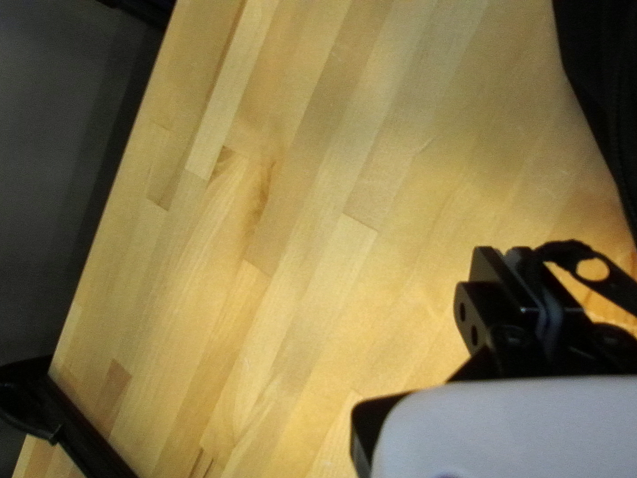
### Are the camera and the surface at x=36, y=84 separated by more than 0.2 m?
yes

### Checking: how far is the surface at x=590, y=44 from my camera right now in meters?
0.220 m or so.

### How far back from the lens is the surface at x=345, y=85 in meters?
About 0.299 m from the camera.

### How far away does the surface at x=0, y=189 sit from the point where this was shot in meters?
I'd estimate 0.482 m.

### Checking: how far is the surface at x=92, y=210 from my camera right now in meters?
Approximately 0.571 m.

